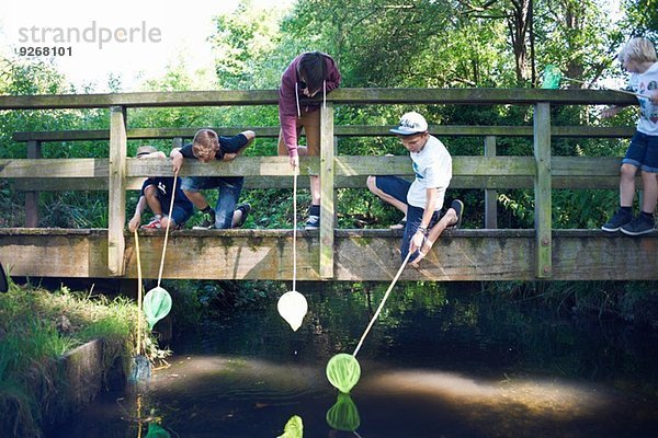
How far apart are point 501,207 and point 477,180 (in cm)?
443

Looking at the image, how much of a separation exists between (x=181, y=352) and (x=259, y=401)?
1.89m

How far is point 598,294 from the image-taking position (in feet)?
30.0

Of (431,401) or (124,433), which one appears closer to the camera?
(124,433)

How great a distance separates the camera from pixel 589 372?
6.45m

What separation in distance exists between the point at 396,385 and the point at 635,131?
117 inches

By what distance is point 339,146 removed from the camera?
38.0 ft

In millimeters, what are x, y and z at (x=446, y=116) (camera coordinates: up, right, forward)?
(1727, 1985, 11305)

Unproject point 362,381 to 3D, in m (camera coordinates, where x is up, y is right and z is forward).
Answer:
(-1.47, 0.30, 6.04)

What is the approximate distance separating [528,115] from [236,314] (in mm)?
5785

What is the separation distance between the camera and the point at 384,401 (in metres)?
5.45

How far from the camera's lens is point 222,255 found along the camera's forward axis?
556 centimetres

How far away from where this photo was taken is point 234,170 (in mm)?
5441

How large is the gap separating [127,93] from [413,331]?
479 centimetres

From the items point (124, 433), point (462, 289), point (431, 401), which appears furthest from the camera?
point (462, 289)

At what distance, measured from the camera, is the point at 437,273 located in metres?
5.34

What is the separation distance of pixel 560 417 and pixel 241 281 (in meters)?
6.18

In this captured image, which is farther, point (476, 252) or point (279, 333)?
point (279, 333)

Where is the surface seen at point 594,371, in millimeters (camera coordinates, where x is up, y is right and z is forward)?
(-1480, 2572, 6492)

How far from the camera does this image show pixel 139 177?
19.0 ft

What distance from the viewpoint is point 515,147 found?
1065cm

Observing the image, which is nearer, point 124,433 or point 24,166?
point 124,433

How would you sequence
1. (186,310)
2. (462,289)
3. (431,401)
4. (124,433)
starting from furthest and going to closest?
(462,289)
(186,310)
(431,401)
(124,433)
